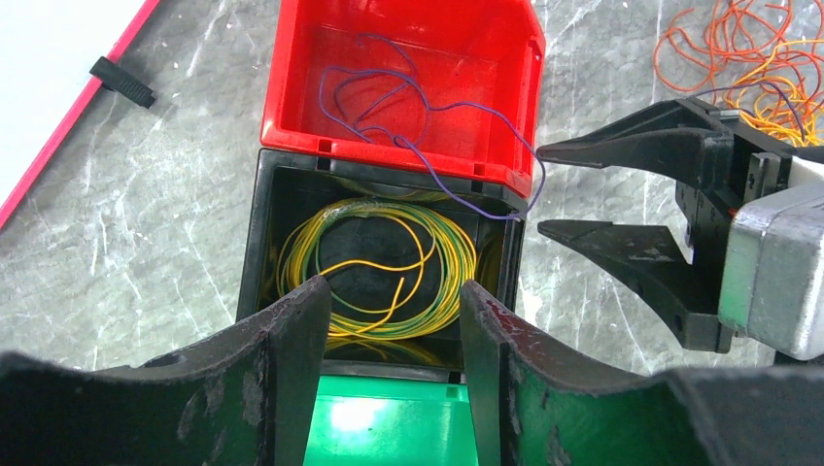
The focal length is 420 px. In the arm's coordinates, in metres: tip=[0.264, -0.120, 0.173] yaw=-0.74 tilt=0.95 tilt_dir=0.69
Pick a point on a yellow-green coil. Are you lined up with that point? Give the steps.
Yellow-green coil: at (389, 262)
Spot straight below the gripper: (360, 269)
Error right in the image ≈ 0.021 m
Error up in the image ≈ 0.005 m
Image right, in the arm's axes = (cos(yaw), sin(yaw)) = (cos(-0.74), sin(-0.74)) = (0.738, -0.674)
Image up, in the arm's axes = (-sin(yaw), cos(yaw)) = (0.674, 0.738)
Move = error right × image right + error up × image up = 0.021 × (0.738, -0.674) + 0.005 × (0.674, 0.738) = (0.019, -0.010) m
Target = tip + move = (0.264, -0.120) + (0.019, -0.010) = (0.283, -0.130) m
Distance to move = √(0.019² + (-0.010)²) = 0.021 m
Lined up (within 0.02 m)? 0.021 ≥ 0.02, so no
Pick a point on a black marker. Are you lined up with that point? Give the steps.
Black marker: at (121, 83)
Spot straight below the gripper: (360, 269)
Error right in the image ≈ -0.150 m
Error up in the image ≈ 0.114 m
Image right, in the arm's axes = (cos(yaw), sin(yaw)) = (cos(-0.74), sin(-0.74)) = (0.738, -0.674)
Image up, in the arm's axes = (-sin(yaw), cos(yaw)) = (0.674, 0.738)
Move = error right × image right + error up × image up = -0.150 × (0.738, -0.674) + 0.114 × (0.674, 0.738) = (-0.034, 0.185) m
Target = tip + move = (0.264, -0.120) + (-0.034, 0.185) = (0.230, 0.065) m
Distance to move = √((-0.034)² + 0.185²) = 0.188 m
Lined up (within 0.02 m)? 0.188 ≥ 0.02, so no
